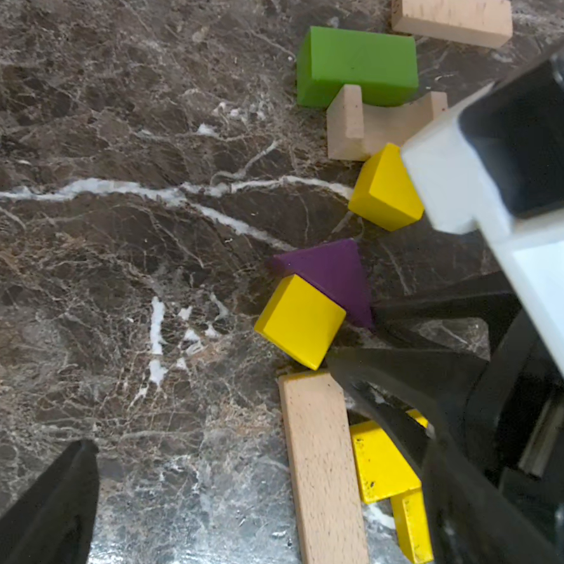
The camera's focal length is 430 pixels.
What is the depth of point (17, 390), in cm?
19.8
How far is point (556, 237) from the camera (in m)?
0.097
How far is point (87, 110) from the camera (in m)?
0.229
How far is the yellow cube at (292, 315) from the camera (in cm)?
20.0
